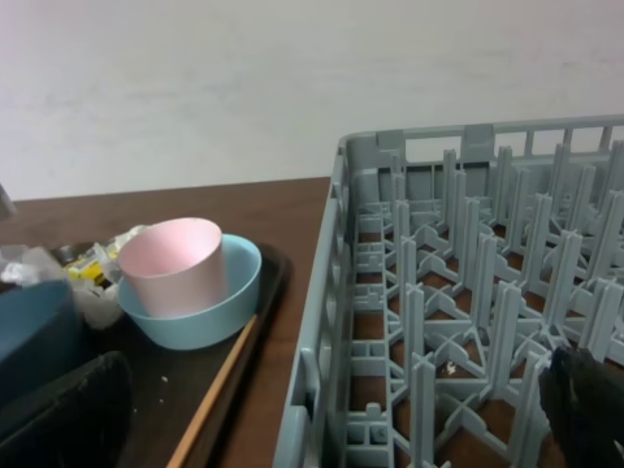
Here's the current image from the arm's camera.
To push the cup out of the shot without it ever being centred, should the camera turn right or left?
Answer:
right
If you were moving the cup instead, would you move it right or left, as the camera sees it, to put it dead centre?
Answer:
right
